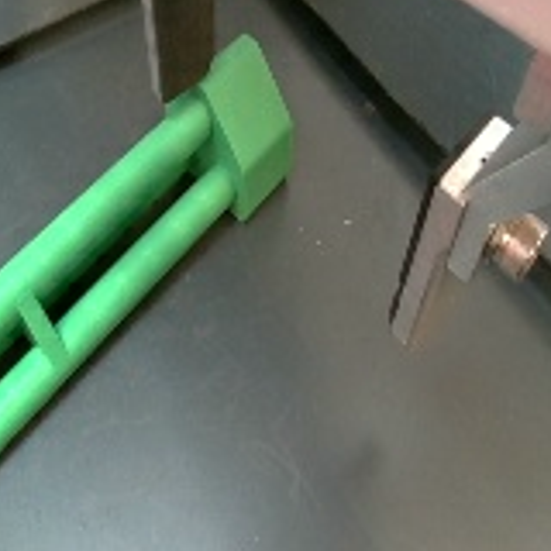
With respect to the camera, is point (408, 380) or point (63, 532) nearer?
point (63, 532)

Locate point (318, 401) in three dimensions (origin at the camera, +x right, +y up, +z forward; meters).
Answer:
(0.013, -0.029, 0.166)

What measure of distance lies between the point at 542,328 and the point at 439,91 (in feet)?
0.24

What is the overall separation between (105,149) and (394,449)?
0.14m

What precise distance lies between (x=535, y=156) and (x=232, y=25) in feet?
0.59

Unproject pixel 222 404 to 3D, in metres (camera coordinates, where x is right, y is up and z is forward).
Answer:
(-0.016, -0.029, 0.163)

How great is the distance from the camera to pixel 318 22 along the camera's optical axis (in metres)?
0.25

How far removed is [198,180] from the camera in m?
0.18

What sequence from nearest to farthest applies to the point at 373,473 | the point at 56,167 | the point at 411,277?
the point at 411,277 → the point at 373,473 → the point at 56,167

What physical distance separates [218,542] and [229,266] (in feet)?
0.23

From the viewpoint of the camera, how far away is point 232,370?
169 millimetres

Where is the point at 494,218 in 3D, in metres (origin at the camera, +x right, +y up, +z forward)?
(0.043, 0.008, 0.108)

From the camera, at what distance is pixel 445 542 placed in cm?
14.9

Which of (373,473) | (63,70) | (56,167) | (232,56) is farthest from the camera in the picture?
(63,70)

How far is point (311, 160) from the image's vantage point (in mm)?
213

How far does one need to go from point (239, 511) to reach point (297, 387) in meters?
0.03

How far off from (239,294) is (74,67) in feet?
0.38

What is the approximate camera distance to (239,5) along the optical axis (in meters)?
0.26

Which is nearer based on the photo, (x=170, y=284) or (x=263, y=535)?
(x=263, y=535)

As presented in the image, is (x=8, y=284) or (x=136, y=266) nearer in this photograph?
(x=8, y=284)

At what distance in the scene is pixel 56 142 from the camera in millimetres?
209

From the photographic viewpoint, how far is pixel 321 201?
203 millimetres

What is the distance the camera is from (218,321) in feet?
0.58
